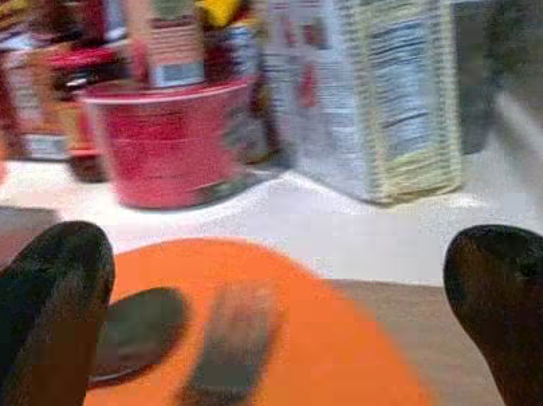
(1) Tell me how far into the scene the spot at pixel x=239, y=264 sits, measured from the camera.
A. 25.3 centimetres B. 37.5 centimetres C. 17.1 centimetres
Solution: A
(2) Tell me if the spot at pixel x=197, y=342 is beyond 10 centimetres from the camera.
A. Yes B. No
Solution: A
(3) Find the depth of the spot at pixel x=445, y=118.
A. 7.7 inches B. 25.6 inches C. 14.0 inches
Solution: C
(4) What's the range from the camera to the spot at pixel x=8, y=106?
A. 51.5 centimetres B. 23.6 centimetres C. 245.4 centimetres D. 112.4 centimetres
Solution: A
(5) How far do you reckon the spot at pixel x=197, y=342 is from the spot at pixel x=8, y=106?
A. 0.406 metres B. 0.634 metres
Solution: A
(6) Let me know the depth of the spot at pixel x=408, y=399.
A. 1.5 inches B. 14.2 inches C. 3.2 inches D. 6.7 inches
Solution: D
